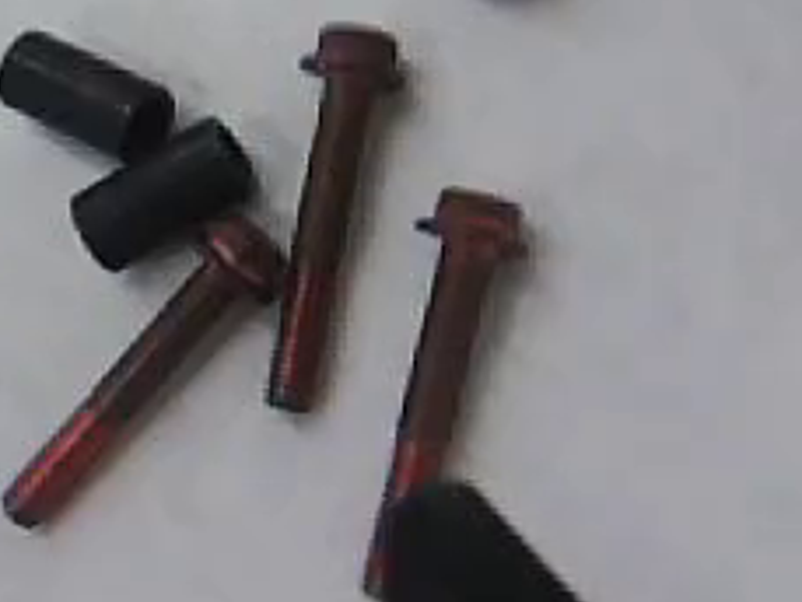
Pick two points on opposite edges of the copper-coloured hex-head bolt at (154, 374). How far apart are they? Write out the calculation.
True span ≈ 7.5 cm
Opposite edges: (39, 527), (263, 231)
Span in the image = √((263 - 39)² + (527 - 231)²) = 371 px
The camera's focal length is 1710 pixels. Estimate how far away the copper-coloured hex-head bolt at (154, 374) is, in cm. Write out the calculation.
Depth = focal length × true span / span in the image = 1710 × 7.5 / 371 = 34.6 cm
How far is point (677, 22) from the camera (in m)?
0.315
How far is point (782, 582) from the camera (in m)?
0.282
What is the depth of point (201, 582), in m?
0.319
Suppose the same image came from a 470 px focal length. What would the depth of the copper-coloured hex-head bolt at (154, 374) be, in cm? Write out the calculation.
Depth = focal length × true span / span in the image = 470 × 7.5 / 371 = 9.5 cm
